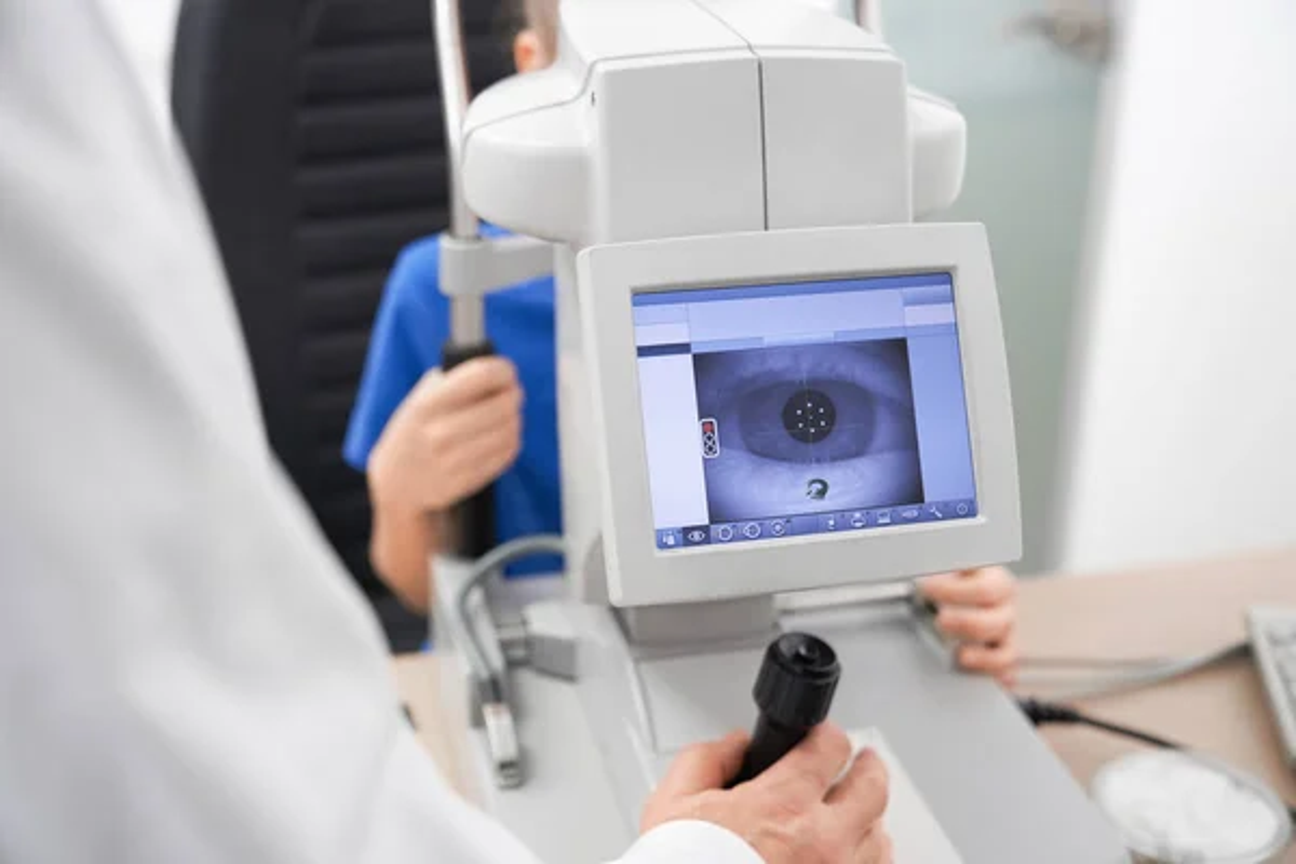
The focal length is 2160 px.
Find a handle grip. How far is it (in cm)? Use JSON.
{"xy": [480, 504], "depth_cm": 129.4}
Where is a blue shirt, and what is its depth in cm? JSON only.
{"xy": [422, 353], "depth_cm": 142.6}
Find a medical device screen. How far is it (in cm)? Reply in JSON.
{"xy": [802, 409], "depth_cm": 96.6}
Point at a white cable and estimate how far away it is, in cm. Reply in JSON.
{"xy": [1139, 675], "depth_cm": 127.4}
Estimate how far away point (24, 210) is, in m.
0.731
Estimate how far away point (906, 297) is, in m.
0.973
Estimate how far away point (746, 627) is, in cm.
110.3
